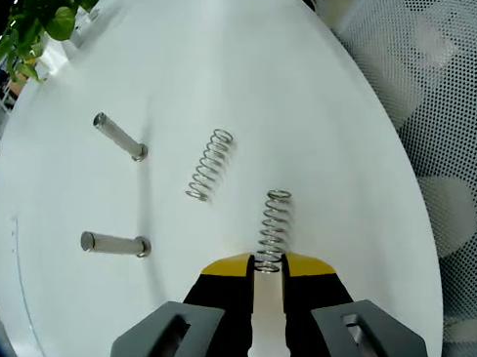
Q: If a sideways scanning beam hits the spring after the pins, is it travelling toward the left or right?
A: Right
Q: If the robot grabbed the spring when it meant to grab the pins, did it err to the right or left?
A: Right
